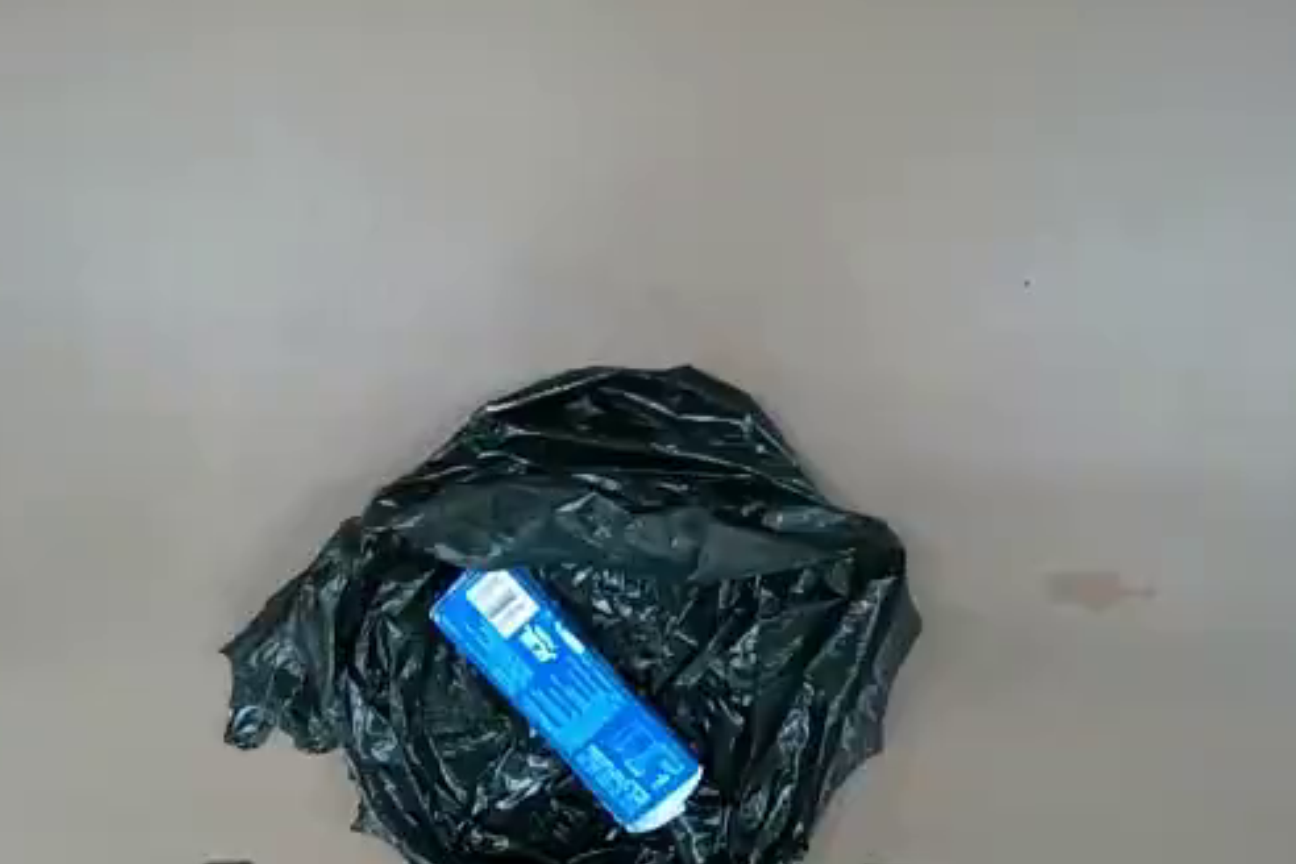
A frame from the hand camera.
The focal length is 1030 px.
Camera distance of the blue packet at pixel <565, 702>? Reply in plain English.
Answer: The blue packet at pixel <565, 702> is at a depth of 0.583 meters.
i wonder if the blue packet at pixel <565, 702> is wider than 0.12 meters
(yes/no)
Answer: No
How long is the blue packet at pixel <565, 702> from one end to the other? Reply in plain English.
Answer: At full length, the blue packet at pixel <565, 702> measures close to 0.190 meters.
